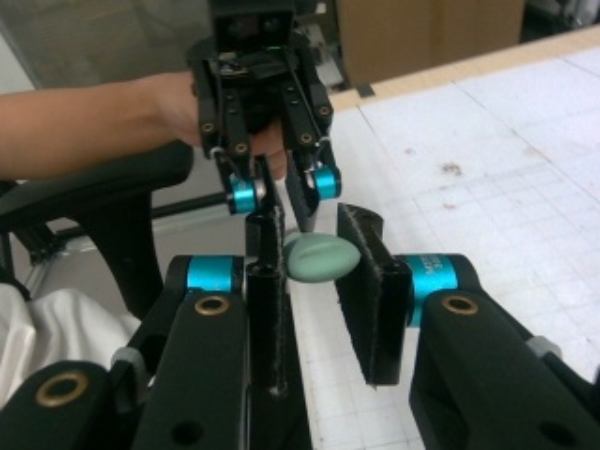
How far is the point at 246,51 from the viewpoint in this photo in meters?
0.23

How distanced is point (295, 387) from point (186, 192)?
1.50 metres

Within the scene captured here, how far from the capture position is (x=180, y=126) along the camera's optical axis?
329mm

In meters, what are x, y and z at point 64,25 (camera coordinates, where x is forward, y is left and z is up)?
(2.151, 1.311, 1.115)

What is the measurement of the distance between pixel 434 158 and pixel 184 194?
54.39 inches

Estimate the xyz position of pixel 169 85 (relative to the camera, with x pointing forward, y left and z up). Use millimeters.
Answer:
(324, 107, 114)

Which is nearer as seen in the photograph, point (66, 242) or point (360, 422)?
point (360, 422)

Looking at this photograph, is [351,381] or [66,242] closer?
[351,381]

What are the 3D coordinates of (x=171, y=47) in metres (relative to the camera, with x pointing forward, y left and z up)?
(2.323, 0.754, 1.040)

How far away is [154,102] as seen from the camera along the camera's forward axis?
33.5 centimetres

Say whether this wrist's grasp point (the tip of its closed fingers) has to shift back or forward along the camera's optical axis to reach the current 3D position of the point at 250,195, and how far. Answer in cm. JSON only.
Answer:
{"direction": "forward", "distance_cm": 7.9}

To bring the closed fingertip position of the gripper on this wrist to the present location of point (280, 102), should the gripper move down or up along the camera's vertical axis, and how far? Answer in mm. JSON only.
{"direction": "up", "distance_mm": 77}

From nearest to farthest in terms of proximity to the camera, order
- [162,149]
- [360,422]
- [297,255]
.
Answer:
[297,255]
[360,422]
[162,149]

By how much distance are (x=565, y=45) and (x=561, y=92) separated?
0.560ft

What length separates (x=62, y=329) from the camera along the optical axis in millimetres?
347

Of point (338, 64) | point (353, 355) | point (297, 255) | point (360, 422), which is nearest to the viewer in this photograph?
point (297, 255)

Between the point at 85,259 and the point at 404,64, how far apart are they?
1579 millimetres

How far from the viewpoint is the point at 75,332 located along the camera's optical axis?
345mm

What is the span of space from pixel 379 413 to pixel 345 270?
17.8 cm

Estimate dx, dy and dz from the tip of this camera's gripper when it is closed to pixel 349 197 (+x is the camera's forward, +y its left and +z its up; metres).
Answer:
(0.283, -0.047, 0.034)

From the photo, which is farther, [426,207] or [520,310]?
[426,207]

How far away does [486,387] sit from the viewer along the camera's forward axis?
0.06 meters

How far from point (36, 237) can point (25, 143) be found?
1180mm

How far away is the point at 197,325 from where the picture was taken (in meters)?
0.06

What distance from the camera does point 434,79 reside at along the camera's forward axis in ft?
1.90

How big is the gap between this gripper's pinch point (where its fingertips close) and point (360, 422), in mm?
166

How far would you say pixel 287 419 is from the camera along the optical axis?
245 mm
